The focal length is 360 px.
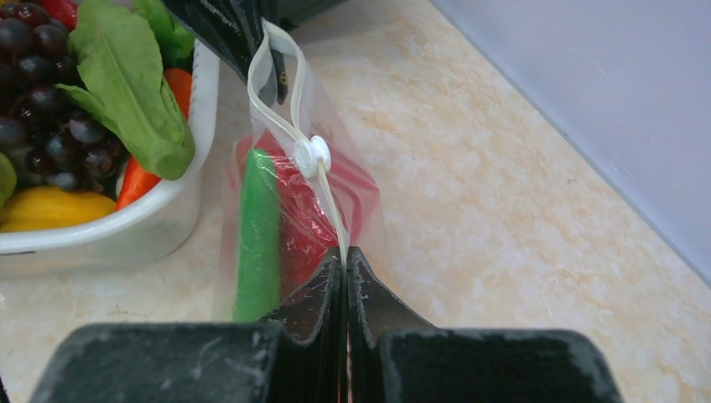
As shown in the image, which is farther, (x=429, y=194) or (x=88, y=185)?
(x=429, y=194)

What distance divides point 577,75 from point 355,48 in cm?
33.3

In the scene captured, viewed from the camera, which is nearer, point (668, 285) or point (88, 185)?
point (88, 185)

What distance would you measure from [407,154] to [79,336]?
1.517ft

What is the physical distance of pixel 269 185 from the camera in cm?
17.1

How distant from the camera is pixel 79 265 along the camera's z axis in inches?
12.43

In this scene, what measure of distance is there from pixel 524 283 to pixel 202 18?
1.381 ft

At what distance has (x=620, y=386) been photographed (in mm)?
402

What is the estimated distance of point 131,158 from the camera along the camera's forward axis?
0.308 metres

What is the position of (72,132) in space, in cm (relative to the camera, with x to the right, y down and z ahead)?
(-21.2, -5.4, 26.8)

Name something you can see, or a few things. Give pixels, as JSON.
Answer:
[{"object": "long green pod", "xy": [258, 227]}]

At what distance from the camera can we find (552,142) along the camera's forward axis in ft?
1.794

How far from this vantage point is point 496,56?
2.022 feet

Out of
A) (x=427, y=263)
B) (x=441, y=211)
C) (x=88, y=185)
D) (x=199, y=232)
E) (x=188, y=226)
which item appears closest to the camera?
(x=88, y=185)

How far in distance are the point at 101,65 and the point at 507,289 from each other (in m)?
0.445

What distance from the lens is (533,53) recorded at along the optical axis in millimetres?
570

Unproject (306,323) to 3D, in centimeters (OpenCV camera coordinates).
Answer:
(-1.0, 2.5, 7.5)

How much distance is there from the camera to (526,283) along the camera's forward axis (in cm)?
43.4
